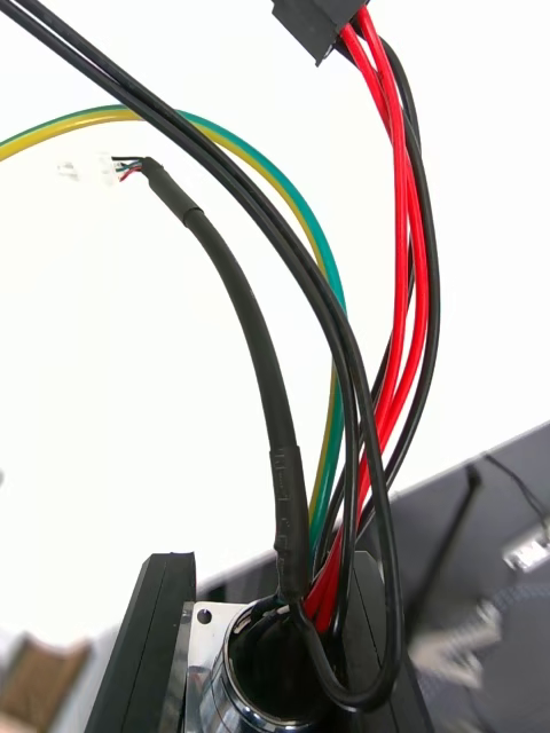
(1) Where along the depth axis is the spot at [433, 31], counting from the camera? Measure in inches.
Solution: About 8.8 inches.
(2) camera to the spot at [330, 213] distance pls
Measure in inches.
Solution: About 11.1 inches.
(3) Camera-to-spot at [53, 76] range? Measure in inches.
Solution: About 11.0 inches.
